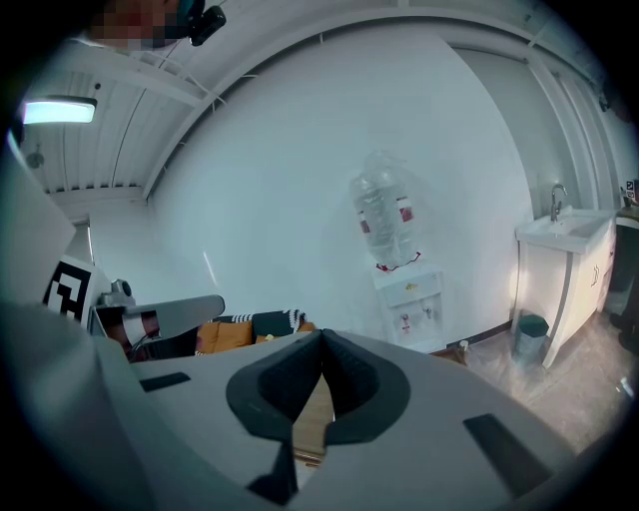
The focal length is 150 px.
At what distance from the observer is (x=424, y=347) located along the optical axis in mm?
609

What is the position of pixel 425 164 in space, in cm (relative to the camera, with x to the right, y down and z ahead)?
(58.7, -52.4, 67.1)

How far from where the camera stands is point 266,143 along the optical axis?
92.1cm

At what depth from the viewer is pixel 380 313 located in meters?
0.94

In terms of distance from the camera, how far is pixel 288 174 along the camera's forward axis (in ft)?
3.03

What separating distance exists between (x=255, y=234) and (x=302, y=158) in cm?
64.7

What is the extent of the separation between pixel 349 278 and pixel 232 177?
124.0 centimetres

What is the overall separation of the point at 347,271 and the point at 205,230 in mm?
1417

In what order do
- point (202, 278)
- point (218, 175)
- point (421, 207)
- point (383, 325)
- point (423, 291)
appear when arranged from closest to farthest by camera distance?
1. point (423, 291)
2. point (421, 207)
3. point (383, 325)
4. point (218, 175)
5. point (202, 278)

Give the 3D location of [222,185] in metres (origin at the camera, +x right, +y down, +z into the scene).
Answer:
(-0.879, -0.632, 1.110)

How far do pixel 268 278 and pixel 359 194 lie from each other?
0.91 metres

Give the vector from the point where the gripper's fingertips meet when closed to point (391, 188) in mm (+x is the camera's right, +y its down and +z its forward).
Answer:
(294, -336, 448)

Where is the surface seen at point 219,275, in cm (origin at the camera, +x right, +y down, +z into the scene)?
(-102.3, 19.1, 132.3)

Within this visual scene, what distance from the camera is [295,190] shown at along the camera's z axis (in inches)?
36.81

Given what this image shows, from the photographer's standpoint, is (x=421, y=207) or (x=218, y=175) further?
(x=218, y=175)

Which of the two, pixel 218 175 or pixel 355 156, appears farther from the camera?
pixel 218 175

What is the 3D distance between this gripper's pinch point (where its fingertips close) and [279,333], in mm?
1174

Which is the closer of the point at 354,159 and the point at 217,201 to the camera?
the point at 354,159

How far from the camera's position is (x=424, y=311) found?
22.88 inches

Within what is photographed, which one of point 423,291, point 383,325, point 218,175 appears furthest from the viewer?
point 218,175

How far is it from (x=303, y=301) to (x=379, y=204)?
85.1cm

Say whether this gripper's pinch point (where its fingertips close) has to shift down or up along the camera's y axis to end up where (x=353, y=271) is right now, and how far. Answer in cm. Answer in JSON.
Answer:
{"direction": "down", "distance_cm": 4.3}

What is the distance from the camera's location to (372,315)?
95.9 centimetres

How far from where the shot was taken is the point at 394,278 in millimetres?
607

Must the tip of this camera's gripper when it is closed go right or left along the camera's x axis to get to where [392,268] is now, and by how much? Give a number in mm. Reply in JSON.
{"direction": "right", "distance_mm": 340}

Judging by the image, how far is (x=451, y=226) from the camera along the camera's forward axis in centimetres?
69.5

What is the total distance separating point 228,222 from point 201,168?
0.74 m
